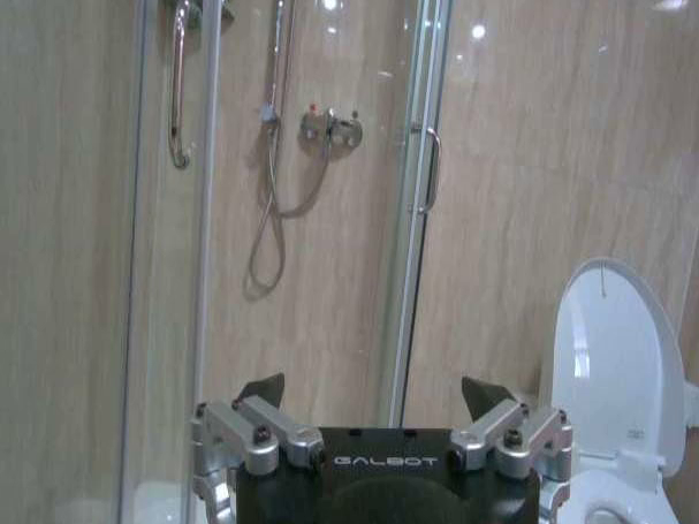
Prompt: From the camera, how far is the spot at [9, 418] in centimetres? Roughly is fine.
Response: 76 centimetres

Prompt: How far off is the spot at [62, 175] from whoever took this picture in centimetres? Roughly is fine.
Response: 84 centimetres

Prompt: depth of the spot at [266, 179]
Measure in centimetres. Roughly is fine.
Response: 129 centimetres

Prompt: distance from camera to the spot at [461, 348] in centimetres? Roughly is fine.
Response: 137 centimetres

Prompt: In this photo, does the spot at [563, 323] lie less than 50 centimetres from the point the shot was taken from? (Y/N)
Response: N

Prompt: I'd like the distance from the camera to the spot at [306, 129]. Measure in centimetres. Roughly is fine.
Response: 128 centimetres

Prompt: Could you estimate how far the spot at [172, 336] is from the camera in centimetres? Roughly is fine.
Response: 131 centimetres

